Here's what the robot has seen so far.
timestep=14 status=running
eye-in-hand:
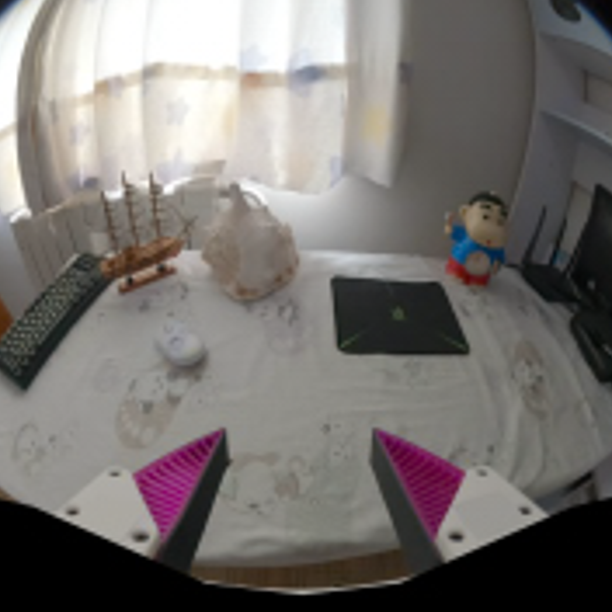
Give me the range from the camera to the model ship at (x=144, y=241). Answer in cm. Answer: 54.5cm
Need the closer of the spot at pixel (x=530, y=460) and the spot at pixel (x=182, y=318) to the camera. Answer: the spot at pixel (x=530, y=460)
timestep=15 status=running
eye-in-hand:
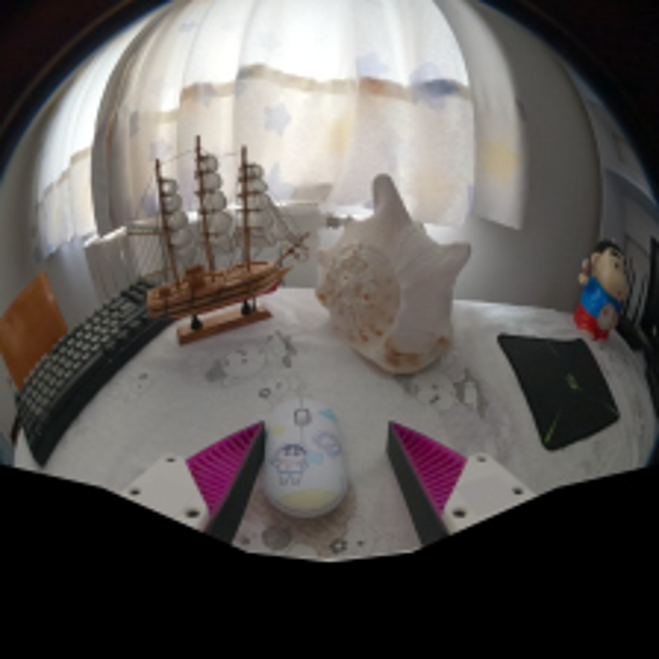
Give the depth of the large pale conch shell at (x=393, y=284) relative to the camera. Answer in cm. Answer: 24.8cm
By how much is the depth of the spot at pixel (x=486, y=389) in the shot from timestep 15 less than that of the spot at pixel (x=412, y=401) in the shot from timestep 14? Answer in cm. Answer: 17.1cm
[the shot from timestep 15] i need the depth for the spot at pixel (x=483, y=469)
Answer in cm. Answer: 8.4cm
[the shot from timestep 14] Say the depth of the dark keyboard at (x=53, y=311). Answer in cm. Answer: 42.6cm
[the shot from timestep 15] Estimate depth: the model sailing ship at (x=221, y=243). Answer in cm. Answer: 25.9cm
